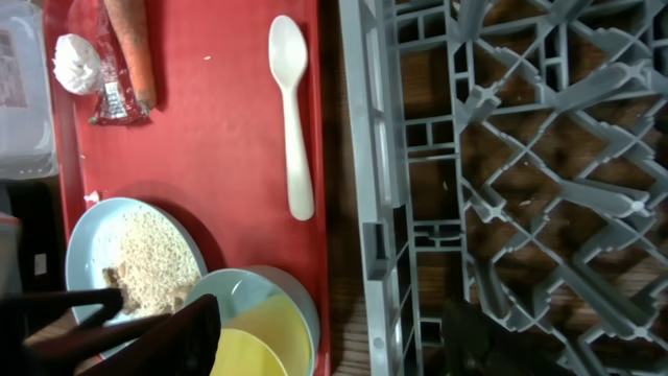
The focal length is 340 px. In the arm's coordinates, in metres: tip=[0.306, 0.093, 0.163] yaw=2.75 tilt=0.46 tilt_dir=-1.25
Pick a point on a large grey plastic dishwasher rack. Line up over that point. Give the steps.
Large grey plastic dishwasher rack: pixel (501, 157)
Where the gripper would land: (382, 240)
Offset right in the picture ~ 0.067 m
Offset up in the picture ~ 0.045 m
Picture right, in the arm's axes = (cos(yaw), sin(yaw)) = (cos(2.75), sin(2.75)) = (-0.924, 0.382)
Picture up, in the arm's axes = (-sin(yaw), cos(yaw)) = (-0.382, -0.924)
Move = offset right * picture right + offset up * picture up = 0.067 * (-0.924, 0.382) + 0.045 * (-0.382, -0.924) = (-0.079, -0.016) m
Goal = tip + move = (0.306, 0.093) + (-0.079, -0.016) = (0.227, 0.077) m
Length of the move = sqrt((-0.079)**2 + (-0.016)**2) = 0.081 m
Lined up to begin with (within 0.02 m)? 0.081 >= 0.02, so no
